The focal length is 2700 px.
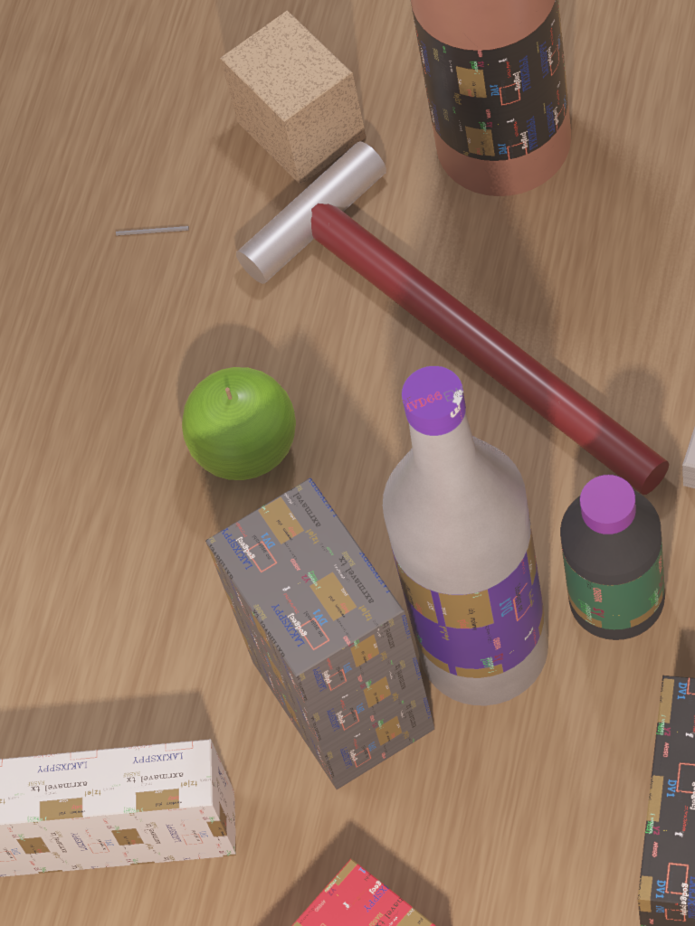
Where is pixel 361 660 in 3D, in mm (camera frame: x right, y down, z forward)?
(7, 105, 1439)

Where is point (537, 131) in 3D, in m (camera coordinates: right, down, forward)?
(0.118, -0.207, 1.682)

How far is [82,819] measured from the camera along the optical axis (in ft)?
4.861

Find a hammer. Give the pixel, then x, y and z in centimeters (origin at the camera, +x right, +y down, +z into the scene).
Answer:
[440, 311], at (5.7, -9.4, 166.8)

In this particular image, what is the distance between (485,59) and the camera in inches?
63.18

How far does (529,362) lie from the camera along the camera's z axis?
5.392 ft

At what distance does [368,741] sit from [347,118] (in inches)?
17.12

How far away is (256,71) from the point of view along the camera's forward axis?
1714mm

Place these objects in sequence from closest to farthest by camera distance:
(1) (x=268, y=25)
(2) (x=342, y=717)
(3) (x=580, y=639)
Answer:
(2) (x=342, y=717) → (3) (x=580, y=639) → (1) (x=268, y=25)

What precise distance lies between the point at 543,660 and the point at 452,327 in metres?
0.225

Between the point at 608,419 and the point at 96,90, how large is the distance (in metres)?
0.440

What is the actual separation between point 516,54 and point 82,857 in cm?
53.5

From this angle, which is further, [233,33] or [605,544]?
[233,33]

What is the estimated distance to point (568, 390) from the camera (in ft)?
5.353

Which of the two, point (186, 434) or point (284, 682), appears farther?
point (186, 434)

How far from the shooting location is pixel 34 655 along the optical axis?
1619 mm

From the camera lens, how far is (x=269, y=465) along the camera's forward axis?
5.335ft

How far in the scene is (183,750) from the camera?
1.489 metres
